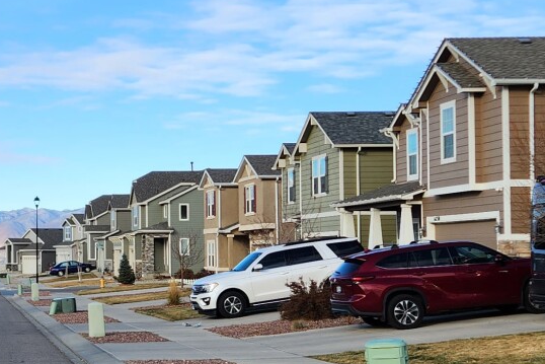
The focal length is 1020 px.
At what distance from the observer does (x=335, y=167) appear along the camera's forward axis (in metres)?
40.6

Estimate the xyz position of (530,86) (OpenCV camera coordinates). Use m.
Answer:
(6.28, -2.33, 24.65)

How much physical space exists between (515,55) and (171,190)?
48.6m

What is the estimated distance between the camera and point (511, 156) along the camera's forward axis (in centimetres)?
2480

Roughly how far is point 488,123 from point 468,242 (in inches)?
203

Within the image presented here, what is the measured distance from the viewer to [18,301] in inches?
1794

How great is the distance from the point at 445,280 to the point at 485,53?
822cm

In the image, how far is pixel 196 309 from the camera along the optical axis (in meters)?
28.1

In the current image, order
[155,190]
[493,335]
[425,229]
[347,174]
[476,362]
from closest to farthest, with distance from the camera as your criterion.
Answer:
[476,362] < [493,335] < [425,229] < [347,174] < [155,190]

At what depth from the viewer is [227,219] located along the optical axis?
61323 millimetres

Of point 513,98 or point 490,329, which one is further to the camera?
point 513,98

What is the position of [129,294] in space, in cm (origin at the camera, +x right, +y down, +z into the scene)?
(-654, 514, 4700)

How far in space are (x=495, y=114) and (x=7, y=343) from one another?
12.8 meters

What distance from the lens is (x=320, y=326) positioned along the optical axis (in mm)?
23016

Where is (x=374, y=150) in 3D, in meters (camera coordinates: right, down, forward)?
(4.02, -1.24, 40.20)

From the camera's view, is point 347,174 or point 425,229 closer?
point 425,229

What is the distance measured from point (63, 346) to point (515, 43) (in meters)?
14.8

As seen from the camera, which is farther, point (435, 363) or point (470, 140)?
point (470, 140)

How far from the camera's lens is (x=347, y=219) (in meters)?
37.8

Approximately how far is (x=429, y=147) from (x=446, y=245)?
25.6 ft

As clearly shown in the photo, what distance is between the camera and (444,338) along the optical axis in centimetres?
1900

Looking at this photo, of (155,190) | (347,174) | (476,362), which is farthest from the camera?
(155,190)

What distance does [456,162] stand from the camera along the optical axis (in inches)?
1069
